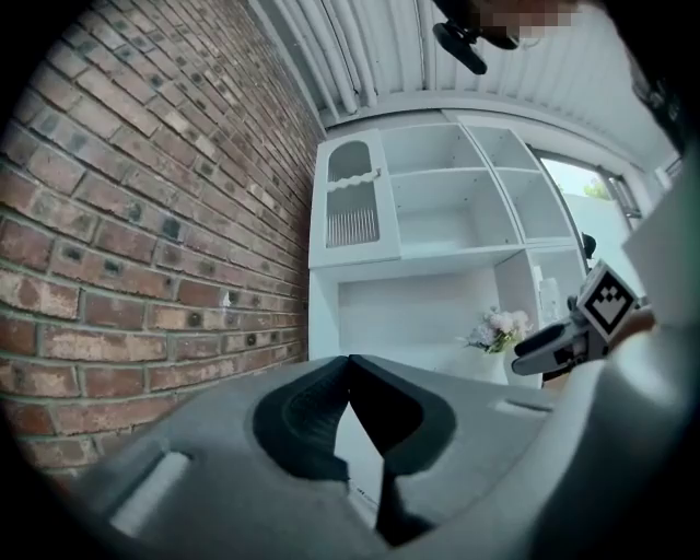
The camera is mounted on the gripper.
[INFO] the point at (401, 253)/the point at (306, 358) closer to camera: The point at (401, 253).
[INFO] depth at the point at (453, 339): 62 centimeters.
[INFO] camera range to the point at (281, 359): 53 centimeters.
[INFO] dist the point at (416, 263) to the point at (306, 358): 61 centimeters.
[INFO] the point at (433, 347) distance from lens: 63 centimeters.
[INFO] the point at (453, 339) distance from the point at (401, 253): 48 centimeters.
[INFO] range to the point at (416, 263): 50 centimeters.
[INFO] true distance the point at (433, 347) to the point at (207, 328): 79 centimeters.
